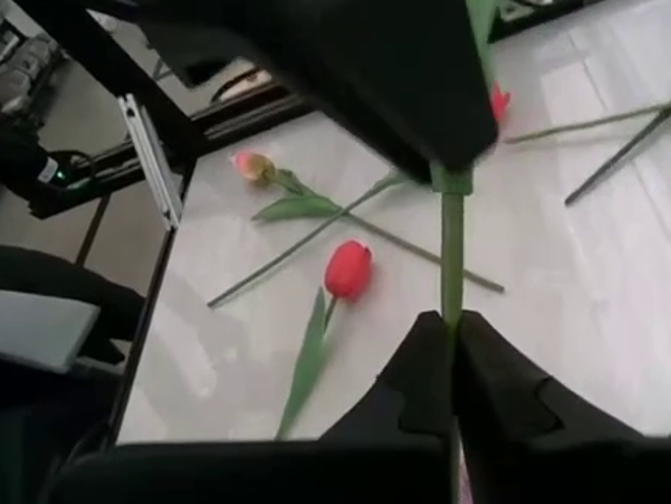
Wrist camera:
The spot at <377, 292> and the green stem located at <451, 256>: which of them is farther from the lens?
spot at <377, 292>

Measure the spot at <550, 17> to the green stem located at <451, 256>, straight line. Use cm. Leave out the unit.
48.2

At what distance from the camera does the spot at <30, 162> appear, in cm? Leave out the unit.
72.1

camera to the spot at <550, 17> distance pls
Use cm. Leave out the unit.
47.1

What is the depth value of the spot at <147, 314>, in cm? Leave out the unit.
53.5

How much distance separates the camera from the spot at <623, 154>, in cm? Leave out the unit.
34.9

